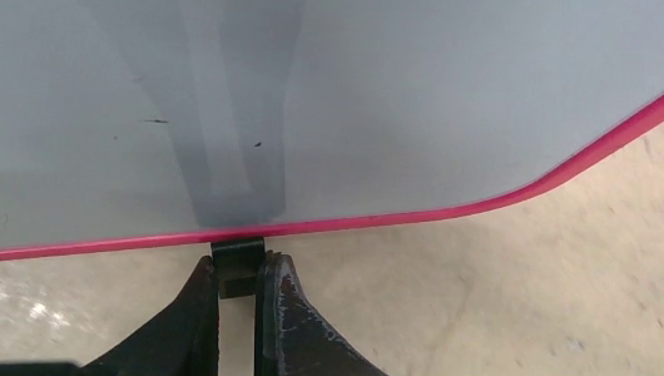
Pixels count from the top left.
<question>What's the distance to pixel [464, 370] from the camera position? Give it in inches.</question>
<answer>It's about 6.9 in away.</answer>
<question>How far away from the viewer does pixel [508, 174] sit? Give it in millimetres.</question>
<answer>132 mm, roughly.</answer>
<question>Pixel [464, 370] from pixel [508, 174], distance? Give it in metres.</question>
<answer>Straight line: 0.074 m.</answer>
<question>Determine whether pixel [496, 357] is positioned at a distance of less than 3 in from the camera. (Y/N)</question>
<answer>N</answer>
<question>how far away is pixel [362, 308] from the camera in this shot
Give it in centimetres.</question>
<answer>Its depth is about 16.8 cm.</answer>
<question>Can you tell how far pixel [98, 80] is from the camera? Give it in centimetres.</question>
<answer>7.4 cm from the camera.</answer>
